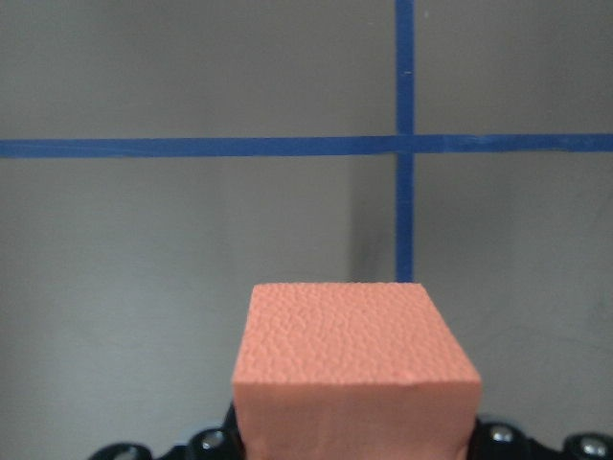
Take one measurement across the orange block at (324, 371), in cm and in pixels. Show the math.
Actual size: about 6.1 cm
Edges: (235, 371), (475, 371)
Size in pixels = 475 - 235 = 240 px
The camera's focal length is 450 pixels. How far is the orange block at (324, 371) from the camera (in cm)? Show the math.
Depth = focal length * actual size / size in pixels = 450 * 6.1 / 240 = 11.4 cm
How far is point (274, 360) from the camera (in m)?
0.116
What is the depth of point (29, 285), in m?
0.248
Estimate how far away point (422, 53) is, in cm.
23.6
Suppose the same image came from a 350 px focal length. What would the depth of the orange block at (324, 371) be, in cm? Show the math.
Depth = focal length * actual size / size in pixels = 350 * 6.1 / 240 = 8.9 cm
